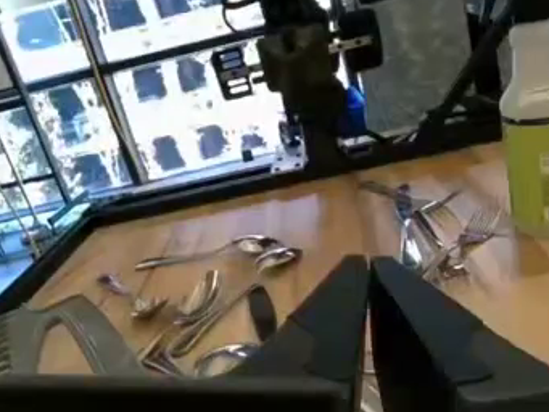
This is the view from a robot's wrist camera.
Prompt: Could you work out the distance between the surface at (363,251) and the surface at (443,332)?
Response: The real-world distance between the surface at (363,251) and the surface at (443,332) is approximately 46.5 cm.

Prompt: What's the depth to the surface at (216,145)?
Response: Along the camera's viewing axis, the surface at (216,145) is 322.0 cm out.

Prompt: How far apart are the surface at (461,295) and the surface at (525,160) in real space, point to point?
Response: Taking depth into account, the surface at (461,295) and the surface at (525,160) are 13.4 cm apart.

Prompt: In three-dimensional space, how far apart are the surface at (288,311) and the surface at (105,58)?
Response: The 3D distance between the surface at (288,311) and the surface at (105,58) comes to 295.7 cm.

